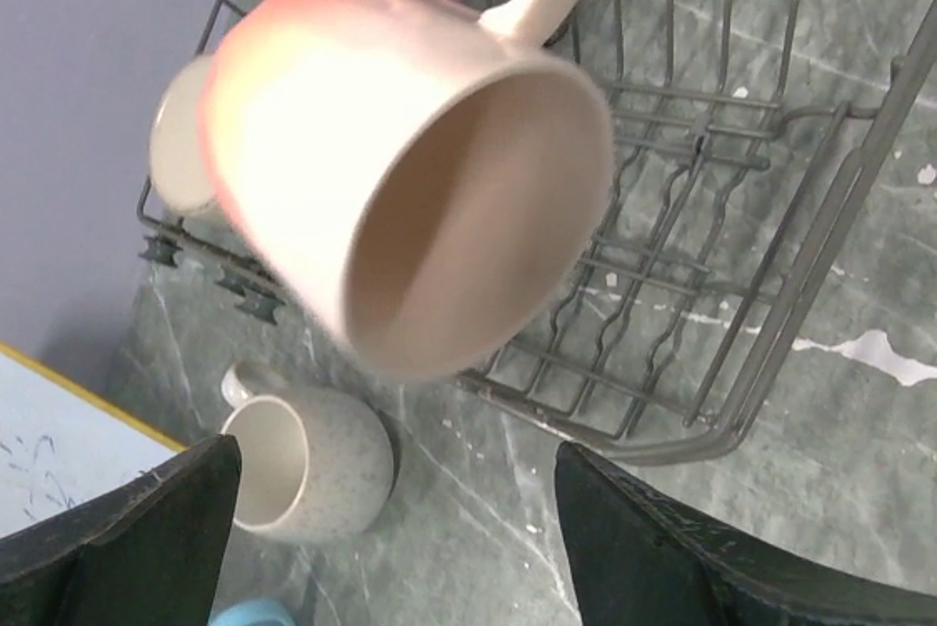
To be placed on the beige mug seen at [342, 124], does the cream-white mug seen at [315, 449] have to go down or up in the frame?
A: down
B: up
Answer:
B
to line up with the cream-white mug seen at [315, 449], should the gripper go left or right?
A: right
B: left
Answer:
B
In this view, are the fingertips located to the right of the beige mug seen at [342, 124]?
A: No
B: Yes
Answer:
B
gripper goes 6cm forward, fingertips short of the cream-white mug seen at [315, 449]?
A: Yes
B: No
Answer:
A
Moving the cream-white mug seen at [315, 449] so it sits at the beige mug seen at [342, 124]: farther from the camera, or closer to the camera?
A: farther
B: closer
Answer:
B
